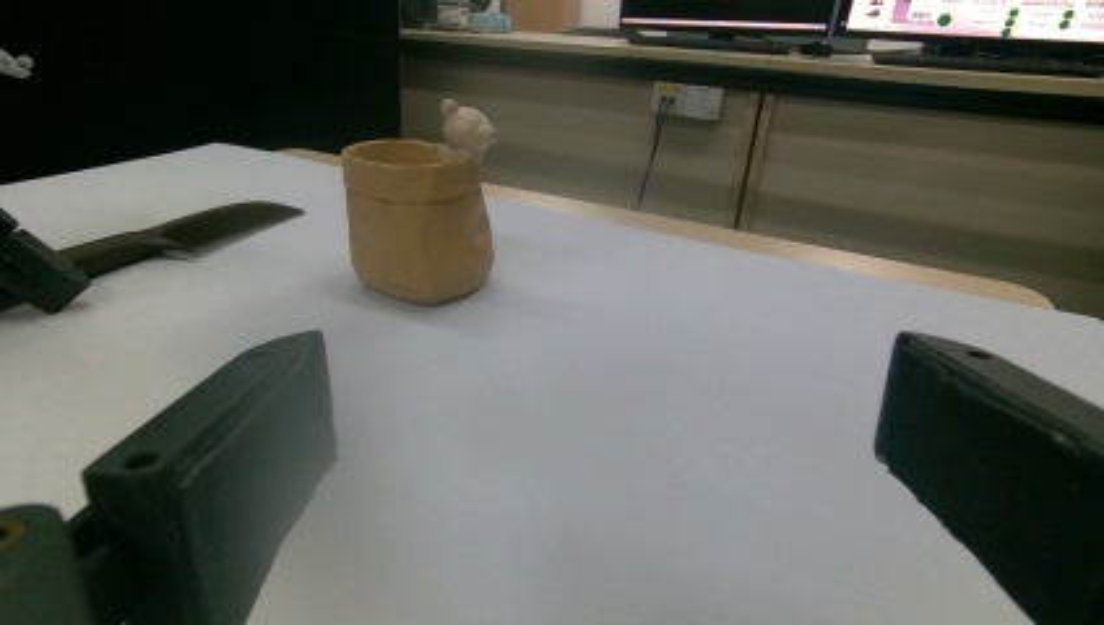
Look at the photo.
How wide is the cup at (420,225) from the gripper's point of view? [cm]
7.4
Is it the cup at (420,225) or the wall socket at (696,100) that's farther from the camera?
wall socket
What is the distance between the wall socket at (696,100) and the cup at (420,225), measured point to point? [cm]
121.8
